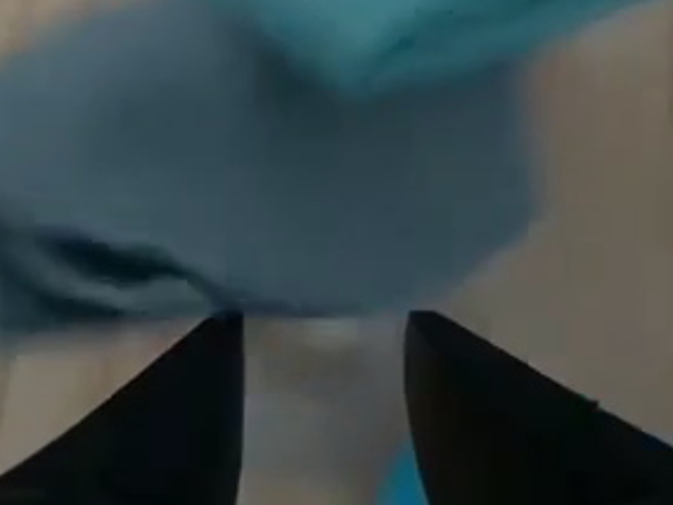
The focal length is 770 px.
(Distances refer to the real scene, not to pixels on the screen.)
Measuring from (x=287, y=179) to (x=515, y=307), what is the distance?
0.198 m

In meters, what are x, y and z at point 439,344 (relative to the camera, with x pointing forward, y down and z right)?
(0.093, 0.011, 0.012)

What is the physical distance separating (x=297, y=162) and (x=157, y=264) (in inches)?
1.21

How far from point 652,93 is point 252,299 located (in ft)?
0.858

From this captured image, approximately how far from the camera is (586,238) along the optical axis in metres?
0.325

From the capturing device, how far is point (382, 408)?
270mm

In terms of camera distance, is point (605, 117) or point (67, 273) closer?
point (67, 273)

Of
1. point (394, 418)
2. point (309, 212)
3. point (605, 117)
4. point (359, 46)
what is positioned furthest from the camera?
point (605, 117)

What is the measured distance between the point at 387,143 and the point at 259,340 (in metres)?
0.135

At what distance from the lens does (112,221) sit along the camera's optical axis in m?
0.124

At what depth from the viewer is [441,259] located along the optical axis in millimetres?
160

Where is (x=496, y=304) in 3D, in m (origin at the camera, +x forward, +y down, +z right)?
(0.315, 0.020, 0.063)

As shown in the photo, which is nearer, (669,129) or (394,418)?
(394,418)

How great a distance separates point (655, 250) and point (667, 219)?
0.015 meters

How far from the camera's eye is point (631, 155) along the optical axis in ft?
1.091

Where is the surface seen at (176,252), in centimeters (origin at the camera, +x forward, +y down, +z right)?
(12.9, 0.0, -2.7)

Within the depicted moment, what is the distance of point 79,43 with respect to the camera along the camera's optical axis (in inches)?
4.89

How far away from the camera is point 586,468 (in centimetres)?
6.6

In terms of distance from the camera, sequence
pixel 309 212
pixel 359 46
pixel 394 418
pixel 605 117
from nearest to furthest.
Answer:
pixel 359 46 < pixel 309 212 < pixel 394 418 < pixel 605 117

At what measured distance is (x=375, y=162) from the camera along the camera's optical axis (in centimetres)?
14.6

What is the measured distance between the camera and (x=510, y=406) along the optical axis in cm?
7.7

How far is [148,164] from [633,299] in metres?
0.254

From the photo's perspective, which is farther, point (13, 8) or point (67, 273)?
point (13, 8)
